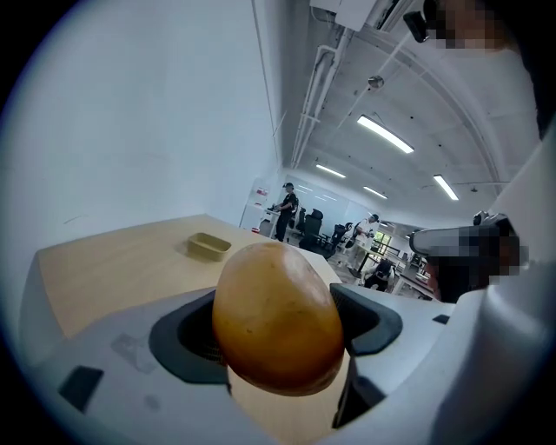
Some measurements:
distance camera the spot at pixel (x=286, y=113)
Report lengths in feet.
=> 6.9 ft
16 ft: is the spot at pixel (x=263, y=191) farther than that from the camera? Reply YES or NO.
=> NO
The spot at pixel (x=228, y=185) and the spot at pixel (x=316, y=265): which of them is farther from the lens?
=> the spot at pixel (x=228, y=185)
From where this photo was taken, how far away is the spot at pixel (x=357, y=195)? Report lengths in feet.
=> 15.5 ft
